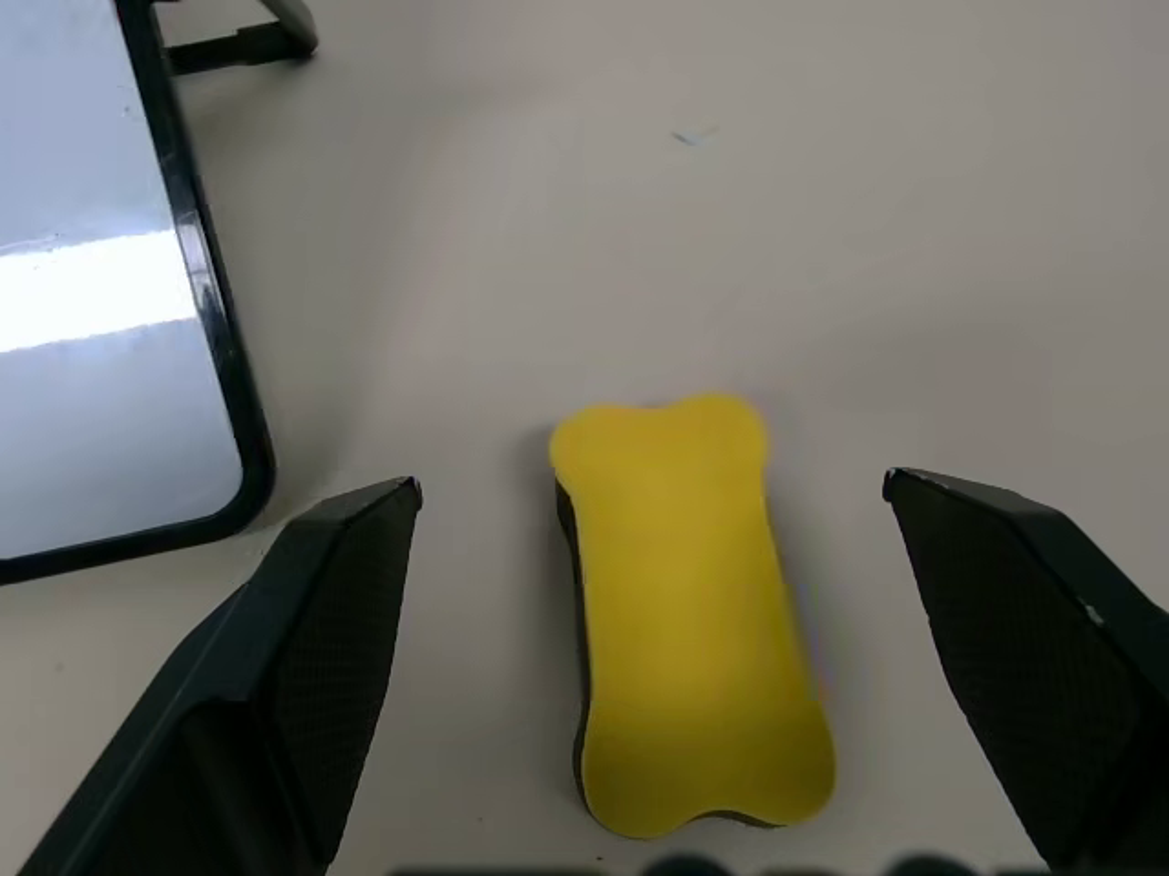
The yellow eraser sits 4.1 inches from the camera.
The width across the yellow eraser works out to 1.3 inches.
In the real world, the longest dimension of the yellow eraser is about 2.4 inches.
